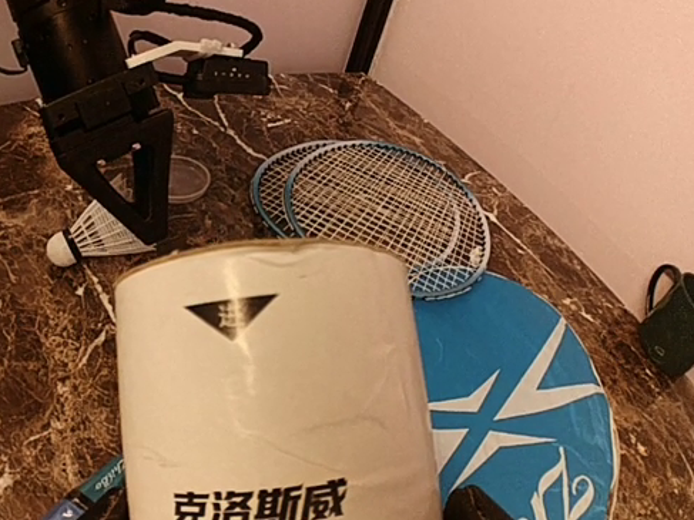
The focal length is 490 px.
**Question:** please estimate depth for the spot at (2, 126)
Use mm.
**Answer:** About 414 millimetres from the camera.

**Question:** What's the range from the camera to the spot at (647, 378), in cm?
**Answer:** 44.8 centimetres.

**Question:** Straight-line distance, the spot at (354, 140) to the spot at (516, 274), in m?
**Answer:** The distance is about 0.252 metres.

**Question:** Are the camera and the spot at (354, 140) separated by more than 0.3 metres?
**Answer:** Yes

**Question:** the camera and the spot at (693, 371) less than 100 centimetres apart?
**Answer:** Yes

